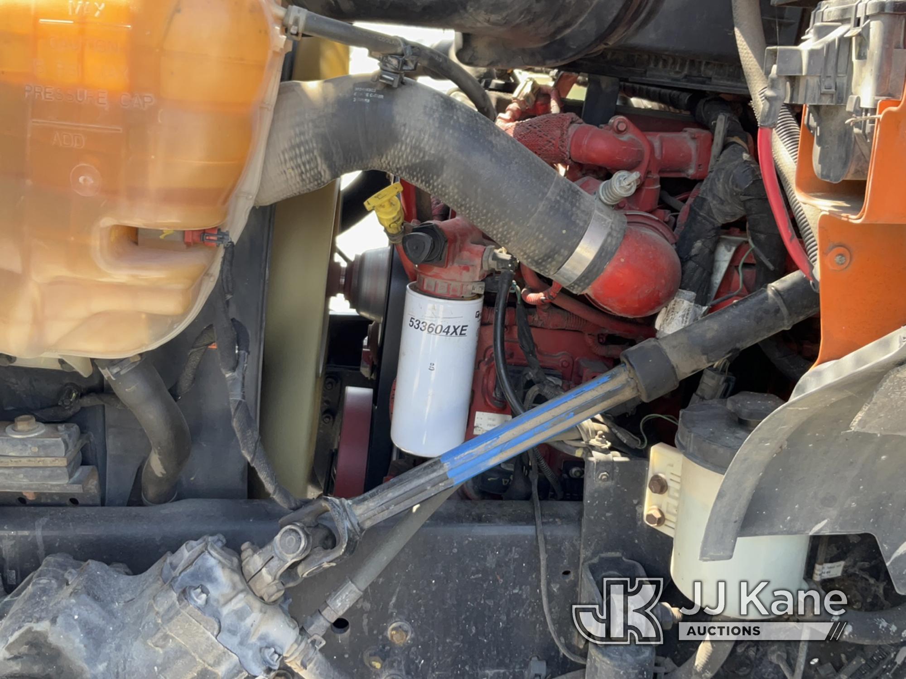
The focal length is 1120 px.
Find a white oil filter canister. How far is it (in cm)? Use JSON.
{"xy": [434, 372], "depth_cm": 131.9}
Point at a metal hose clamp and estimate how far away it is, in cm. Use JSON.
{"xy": [593, 245], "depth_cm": 119.4}
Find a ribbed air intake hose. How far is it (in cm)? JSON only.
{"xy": [465, 184], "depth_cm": 116.2}
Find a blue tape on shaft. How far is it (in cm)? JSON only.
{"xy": [504, 437], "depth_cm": 120.3}
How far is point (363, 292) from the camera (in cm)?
144.8
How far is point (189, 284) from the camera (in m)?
1.10
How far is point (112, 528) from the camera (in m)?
1.22
